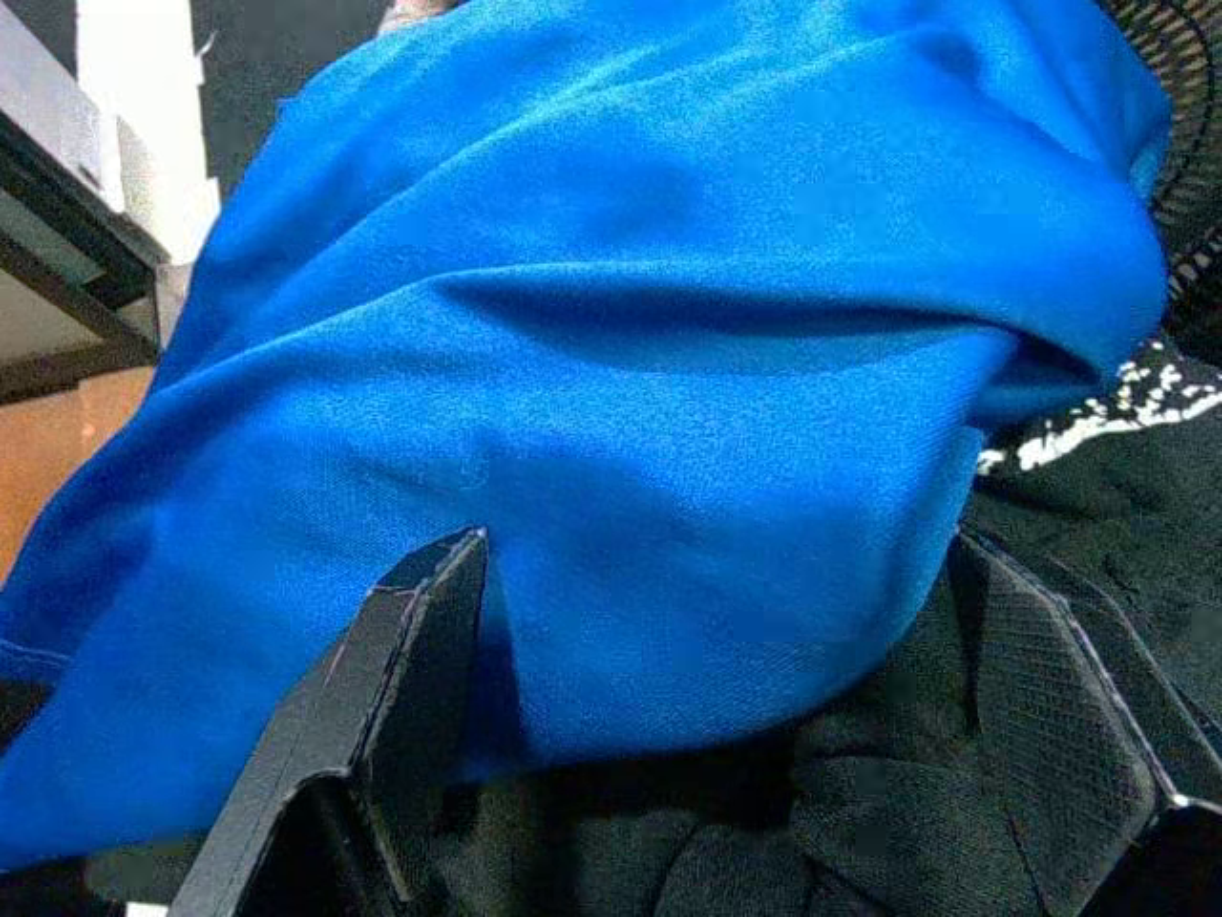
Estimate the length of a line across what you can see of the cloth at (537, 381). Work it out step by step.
Real span ≈ 17.1 cm
Opposite edges: (94, 459), (1163, 273)
Span in the image = sqrt((1163 - 94)^2 + (459 - 273)^2) = 1085 px
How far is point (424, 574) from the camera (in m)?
0.097
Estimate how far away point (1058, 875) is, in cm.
7.6
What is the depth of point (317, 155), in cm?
15.3
